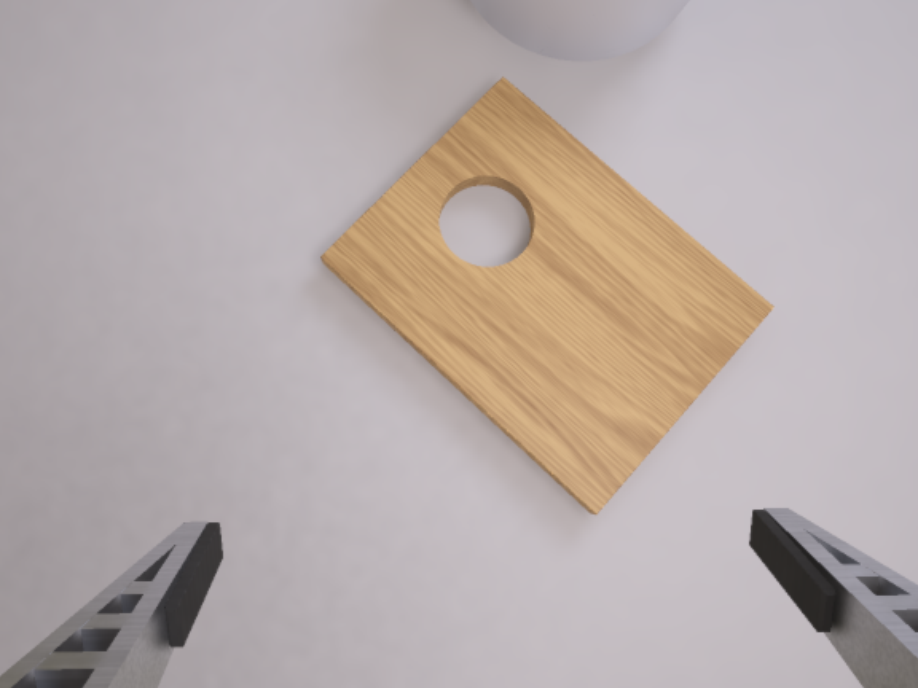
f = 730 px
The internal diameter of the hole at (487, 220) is 5cm.
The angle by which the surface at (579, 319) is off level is 0°.
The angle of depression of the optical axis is 80°.
